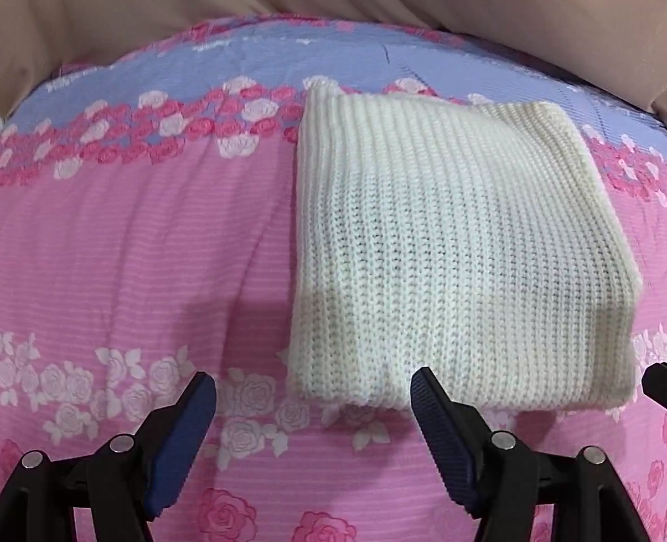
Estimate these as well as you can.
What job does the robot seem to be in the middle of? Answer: It seems to be handling or folding laundry on a bed.
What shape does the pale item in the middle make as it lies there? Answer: It makes a roughly rectangular shape with soft, rounded corners.
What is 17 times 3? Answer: 51
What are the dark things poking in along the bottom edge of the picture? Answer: They look like black gripper fingers with blue-grey pads, joined by metal pins.
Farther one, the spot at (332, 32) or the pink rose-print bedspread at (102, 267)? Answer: The spot at (332, 32)
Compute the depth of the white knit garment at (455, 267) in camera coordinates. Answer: 0.167 metres
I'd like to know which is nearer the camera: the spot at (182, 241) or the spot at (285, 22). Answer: The spot at (182, 241)
